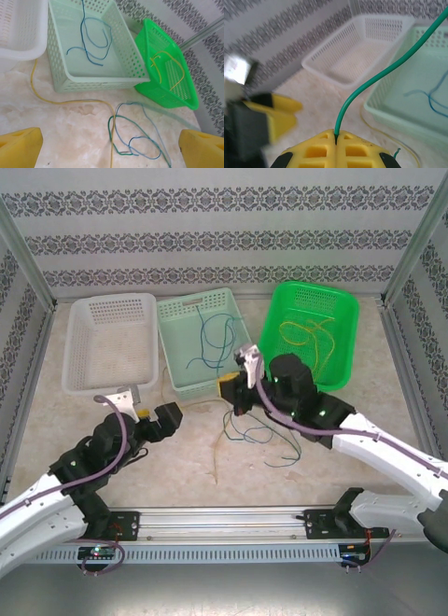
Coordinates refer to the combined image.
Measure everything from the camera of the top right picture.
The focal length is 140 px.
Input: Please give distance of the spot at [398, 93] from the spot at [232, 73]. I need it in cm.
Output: approx. 38.8 centimetres
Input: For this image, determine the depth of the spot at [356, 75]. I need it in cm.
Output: approx. 50.4 centimetres
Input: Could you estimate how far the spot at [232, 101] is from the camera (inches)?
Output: approx. 7.7 inches
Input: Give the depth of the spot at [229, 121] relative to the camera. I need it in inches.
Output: approx. 5.9 inches
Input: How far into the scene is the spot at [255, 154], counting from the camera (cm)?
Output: approx. 15.0 centimetres
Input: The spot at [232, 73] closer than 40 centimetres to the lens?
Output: yes
